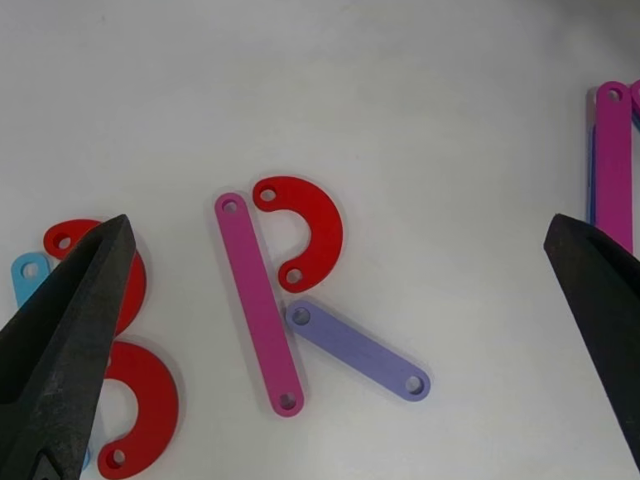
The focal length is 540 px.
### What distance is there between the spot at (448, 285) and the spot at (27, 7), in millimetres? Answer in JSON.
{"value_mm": 323}

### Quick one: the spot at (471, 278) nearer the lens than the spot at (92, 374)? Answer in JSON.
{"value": false}

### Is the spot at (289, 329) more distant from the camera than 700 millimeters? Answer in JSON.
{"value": false}

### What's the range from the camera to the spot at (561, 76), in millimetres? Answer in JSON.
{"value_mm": 346}

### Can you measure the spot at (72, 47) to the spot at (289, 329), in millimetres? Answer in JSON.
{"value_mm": 229}

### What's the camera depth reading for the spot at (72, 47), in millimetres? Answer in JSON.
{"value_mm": 340}

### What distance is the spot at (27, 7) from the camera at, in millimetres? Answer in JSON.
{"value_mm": 347}

